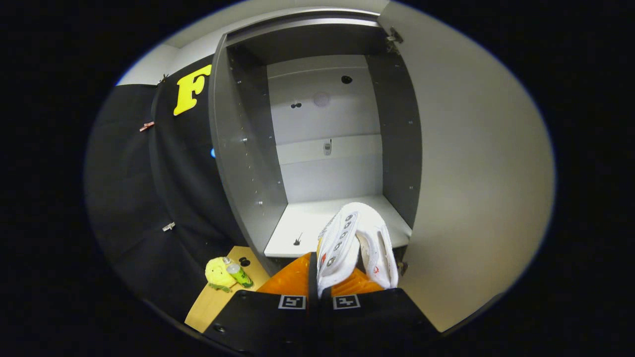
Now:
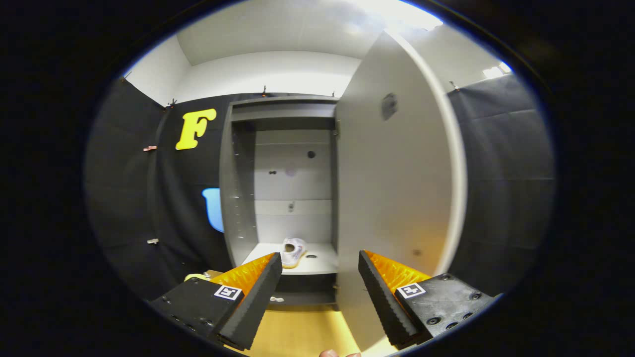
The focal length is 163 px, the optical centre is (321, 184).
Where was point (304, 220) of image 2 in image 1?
[347, 165]
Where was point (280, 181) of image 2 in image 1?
[308, 115]
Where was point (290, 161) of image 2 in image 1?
[319, 90]
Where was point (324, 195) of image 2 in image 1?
[371, 128]
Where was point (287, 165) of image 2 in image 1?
[315, 95]
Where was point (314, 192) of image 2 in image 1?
[357, 125]
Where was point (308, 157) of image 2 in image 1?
[342, 83]
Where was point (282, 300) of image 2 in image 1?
hidden
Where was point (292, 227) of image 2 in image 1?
[332, 176]
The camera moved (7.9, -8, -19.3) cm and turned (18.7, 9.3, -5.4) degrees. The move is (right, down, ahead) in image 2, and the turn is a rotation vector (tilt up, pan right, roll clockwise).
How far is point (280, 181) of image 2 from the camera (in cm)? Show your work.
Match in image 1: (308, 115)
Lens distortion: too large to triangulate
Depth by eye: about 73.5 cm
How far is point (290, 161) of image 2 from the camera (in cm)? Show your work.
Match in image 1: (319, 90)
Lens distortion: too large to triangulate
Depth by eye: about 74.3 cm
